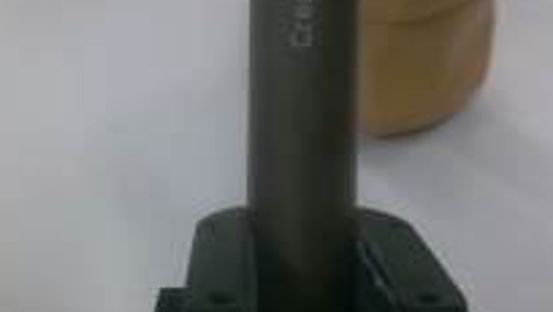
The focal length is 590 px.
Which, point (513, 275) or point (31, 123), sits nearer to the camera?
point (513, 275)

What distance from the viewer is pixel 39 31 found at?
317mm

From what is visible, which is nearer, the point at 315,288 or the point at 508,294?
the point at 315,288

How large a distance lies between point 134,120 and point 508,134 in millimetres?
163

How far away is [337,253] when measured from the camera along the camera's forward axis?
0.084m

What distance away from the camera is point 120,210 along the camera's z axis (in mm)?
243

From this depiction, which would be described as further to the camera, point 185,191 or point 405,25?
point 185,191

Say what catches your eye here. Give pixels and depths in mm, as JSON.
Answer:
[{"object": "dark pen", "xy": [299, 58], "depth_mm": 77}]

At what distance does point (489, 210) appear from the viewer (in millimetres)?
229

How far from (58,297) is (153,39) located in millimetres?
142

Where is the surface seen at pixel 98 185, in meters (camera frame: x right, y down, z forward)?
(-0.077, 0.013, 0.252)

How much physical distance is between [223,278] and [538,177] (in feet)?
0.635

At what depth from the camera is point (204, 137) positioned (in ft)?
0.862

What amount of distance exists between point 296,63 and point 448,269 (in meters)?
0.160

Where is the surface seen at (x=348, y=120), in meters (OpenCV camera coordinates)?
(0.009, -0.004, 0.080)

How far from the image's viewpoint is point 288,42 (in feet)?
0.255

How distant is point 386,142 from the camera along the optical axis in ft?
0.828

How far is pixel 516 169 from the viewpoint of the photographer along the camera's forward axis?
23.9cm
